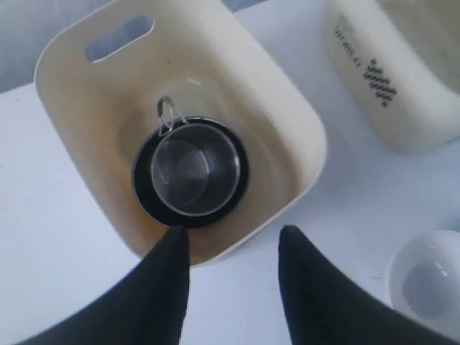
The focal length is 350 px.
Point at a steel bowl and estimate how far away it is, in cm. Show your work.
Location: (144, 198)
Edge pixels: (163, 224), (214, 121)
Span in the image = sqrt((214 - 163)**2 + (224 - 121)**2) = 115 px
True span ~ 12.5 cm
Depth = focal length * true span / span in the image = 350 * 12.5 / 115 = 38.0 cm
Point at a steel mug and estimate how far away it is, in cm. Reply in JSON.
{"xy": [195, 169], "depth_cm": 42.5}
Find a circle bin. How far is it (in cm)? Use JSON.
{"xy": [305, 137], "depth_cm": 31.8}
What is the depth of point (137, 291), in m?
0.078
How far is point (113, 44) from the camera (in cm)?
51.4
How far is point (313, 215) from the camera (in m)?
0.403
